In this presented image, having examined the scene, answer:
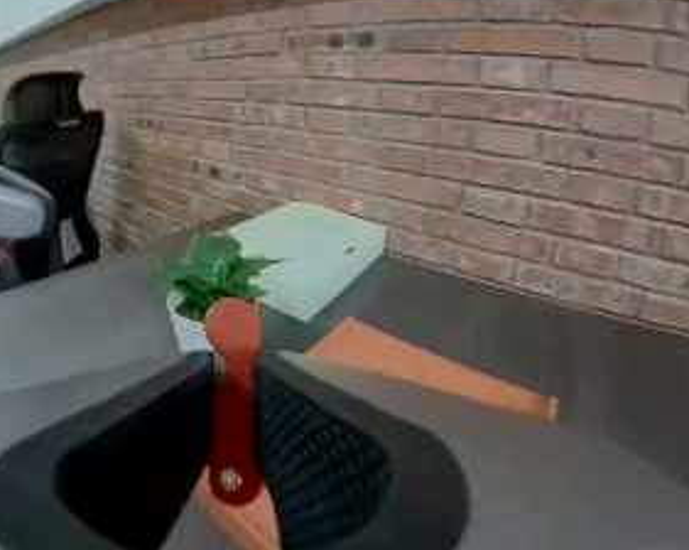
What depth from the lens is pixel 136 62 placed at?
40.39 inches

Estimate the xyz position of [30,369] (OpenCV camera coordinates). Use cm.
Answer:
(-40.0, 15.7, 39.5)

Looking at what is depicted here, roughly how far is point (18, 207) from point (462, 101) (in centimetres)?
72.2

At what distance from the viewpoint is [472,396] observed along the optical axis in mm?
416

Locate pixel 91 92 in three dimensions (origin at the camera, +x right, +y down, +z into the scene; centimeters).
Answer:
(-108.9, -76.8, 122.4)

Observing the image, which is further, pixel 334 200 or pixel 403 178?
pixel 334 200

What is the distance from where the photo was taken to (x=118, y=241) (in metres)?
1.489

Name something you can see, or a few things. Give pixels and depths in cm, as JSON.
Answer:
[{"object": "red strip", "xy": [231, 374], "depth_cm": 11.6}]

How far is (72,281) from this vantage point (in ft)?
1.904

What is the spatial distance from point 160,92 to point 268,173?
52.9 cm

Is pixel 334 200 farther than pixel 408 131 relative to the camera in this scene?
Yes

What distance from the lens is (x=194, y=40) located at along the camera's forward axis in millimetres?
876

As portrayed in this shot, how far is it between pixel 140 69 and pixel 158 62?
4.67 inches

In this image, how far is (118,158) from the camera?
127.9 centimetres

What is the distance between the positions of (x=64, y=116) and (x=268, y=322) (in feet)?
3.147

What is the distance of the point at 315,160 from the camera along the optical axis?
34.12 inches

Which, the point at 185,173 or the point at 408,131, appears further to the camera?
the point at 185,173

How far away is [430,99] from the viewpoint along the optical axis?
2.269 feet
